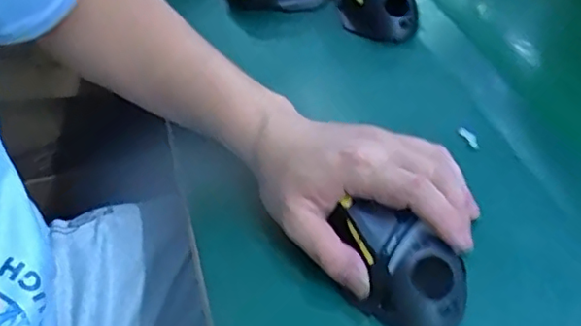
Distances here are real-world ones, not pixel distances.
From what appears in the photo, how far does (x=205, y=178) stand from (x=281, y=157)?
6.6 centimetres

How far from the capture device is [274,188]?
1.245 ft

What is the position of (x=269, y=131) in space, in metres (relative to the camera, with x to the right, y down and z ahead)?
(-0.015, -0.022, 0.398)

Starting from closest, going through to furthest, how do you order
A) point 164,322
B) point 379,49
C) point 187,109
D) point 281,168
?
point 281,168 → point 187,109 → point 164,322 → point 379,49

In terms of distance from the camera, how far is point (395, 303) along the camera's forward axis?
1.079 ft

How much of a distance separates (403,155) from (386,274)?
0.08m

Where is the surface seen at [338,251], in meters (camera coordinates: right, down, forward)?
(0.030, 0.055, 0.350)

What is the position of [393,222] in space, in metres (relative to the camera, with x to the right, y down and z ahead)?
(0.063, 0.036, 0.343)

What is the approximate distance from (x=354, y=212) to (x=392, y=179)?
35 millimetres

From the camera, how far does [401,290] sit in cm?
32.6

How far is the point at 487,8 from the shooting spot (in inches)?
29.92

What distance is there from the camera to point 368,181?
0.34 m

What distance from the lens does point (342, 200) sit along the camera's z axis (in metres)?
0.37

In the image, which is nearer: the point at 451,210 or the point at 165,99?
the point at 451,210

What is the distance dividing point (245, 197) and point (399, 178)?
114 mm

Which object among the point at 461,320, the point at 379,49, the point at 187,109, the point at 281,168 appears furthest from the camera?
the point at 379,49

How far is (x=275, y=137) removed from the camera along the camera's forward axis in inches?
15.47

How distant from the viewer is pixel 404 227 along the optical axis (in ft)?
1.11

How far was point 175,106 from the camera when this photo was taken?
0.44 m

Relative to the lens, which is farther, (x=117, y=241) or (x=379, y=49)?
(x=379, y=49)

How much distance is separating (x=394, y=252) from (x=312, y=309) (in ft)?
0.20

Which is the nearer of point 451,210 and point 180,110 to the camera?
point 451,210

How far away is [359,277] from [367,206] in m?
0.04
